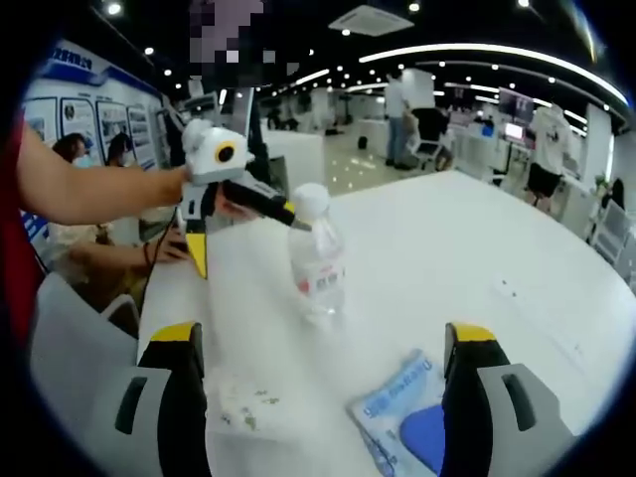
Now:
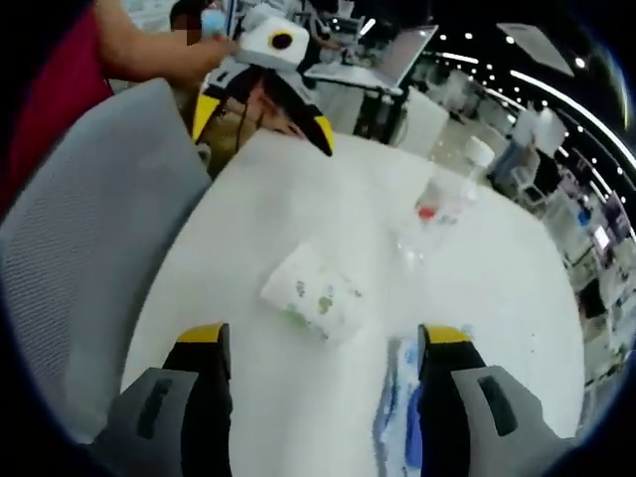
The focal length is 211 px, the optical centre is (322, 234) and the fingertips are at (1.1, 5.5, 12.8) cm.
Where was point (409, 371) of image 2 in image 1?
[379, 423]
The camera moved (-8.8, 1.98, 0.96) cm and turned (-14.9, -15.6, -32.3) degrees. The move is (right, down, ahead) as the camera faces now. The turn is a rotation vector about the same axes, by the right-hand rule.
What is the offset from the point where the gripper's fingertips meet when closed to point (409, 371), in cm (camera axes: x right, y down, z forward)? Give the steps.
Match in image 1: (379, 423)
Lens distortion: too large to triangulate
Depth by eye ≈ 16.5 cm
Right of the camera ≈ 8.8 cm
Down from the camera ≈ 13.7 cm
Offset = (right, down, depth) - fingertips = (8.8, 13.7, 16.5) - (1.1, 5.5, 12.8) = (7.7, 8.2, 3.7) cm
Between the fingers? no
